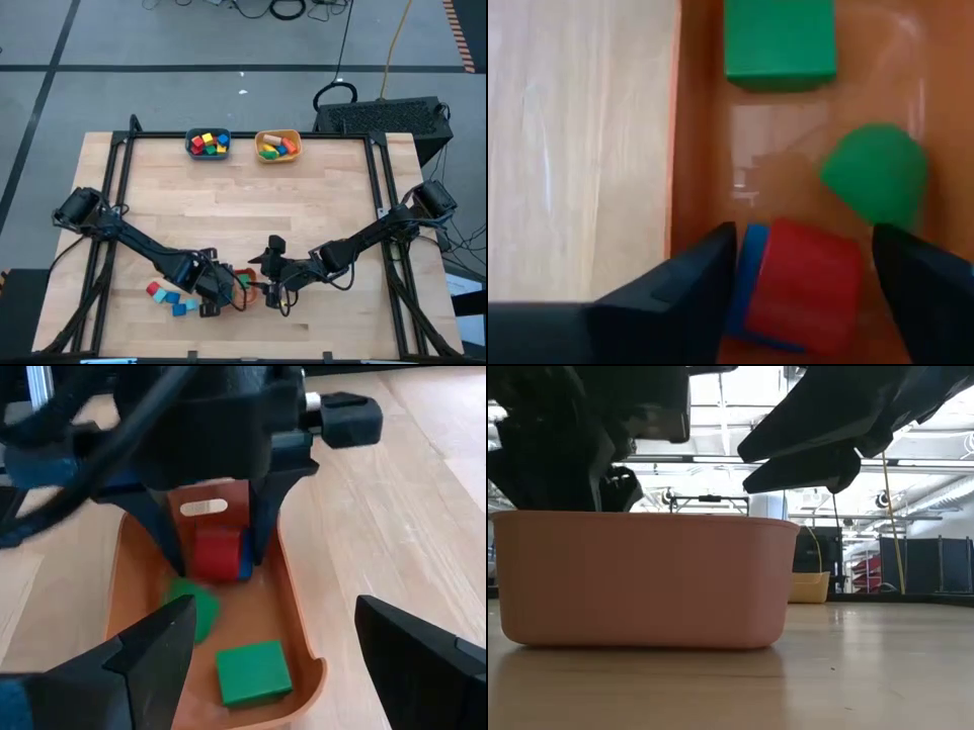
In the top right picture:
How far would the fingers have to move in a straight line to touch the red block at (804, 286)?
1.6 centimetres
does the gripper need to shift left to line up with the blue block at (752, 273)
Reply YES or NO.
YES
